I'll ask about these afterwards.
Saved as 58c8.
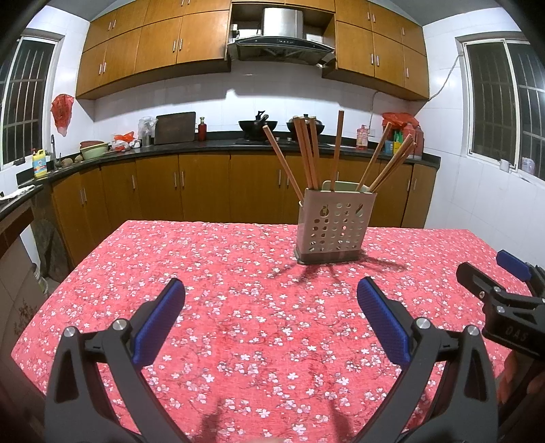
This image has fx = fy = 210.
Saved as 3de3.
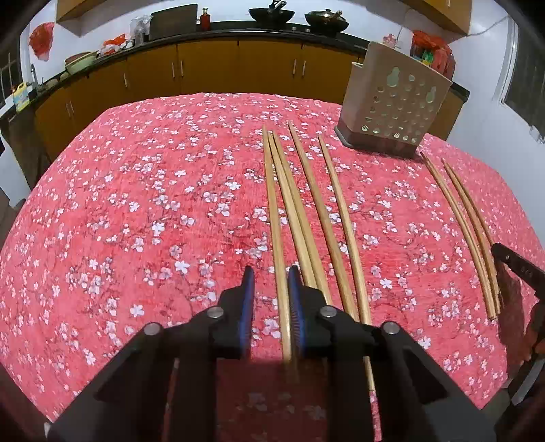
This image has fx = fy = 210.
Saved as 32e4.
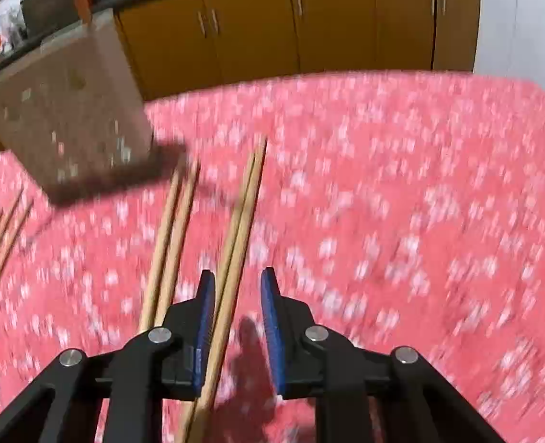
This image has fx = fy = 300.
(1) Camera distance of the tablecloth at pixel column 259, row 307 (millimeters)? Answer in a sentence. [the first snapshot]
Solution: The distance from the camera to the tablecloth at pixel column 259, row 307 is 281 mm.
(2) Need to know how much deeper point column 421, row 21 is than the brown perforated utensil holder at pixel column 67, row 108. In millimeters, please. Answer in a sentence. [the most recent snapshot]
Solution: The extra depth of point column 421, row 21 over the brown perforated utensil holder at pixel column 67, row 108 is 962 mm.
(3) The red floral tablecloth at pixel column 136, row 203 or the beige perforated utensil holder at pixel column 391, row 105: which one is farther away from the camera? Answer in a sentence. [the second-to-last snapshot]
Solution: Comparing the beige perforated utensil holder at pixel column 391, row 105 and the red floral tablecloth at pixel column 136, row 203, the more distant object is the beige perforated utensil holder.
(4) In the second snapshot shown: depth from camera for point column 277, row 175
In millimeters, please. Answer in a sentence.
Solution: The camera is separated from point column 277, row 175 by 193 mm.
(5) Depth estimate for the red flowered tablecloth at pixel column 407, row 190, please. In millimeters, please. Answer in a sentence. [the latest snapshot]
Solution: The distance between the lens and the red flowered tablecloth at pixel column 407, row 190 is 209 mm.
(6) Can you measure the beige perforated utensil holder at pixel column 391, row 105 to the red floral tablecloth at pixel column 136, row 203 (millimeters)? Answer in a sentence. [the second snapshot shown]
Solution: The distance from the beige perforated utensil holder at pixel column 391, row 105 to the red floral tablecloth at pixel column 136, row 203 is 294 mm.
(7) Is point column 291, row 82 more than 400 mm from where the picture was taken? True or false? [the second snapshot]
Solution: true
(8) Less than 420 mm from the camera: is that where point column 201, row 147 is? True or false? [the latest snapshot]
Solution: true
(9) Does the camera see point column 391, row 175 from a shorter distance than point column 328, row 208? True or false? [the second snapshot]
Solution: false
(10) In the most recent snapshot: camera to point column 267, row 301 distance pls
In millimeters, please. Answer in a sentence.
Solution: The camera is separated from point column 267, row 301 by 102 mm.
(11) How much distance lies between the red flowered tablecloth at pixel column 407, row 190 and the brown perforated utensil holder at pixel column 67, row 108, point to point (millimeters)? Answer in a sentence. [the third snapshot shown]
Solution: A string stretched from the red flowered tablecloth at pixel column 407, row 190 to the brown perforated utensil holder at pixel column 67, row 108 would measure 266 mm.
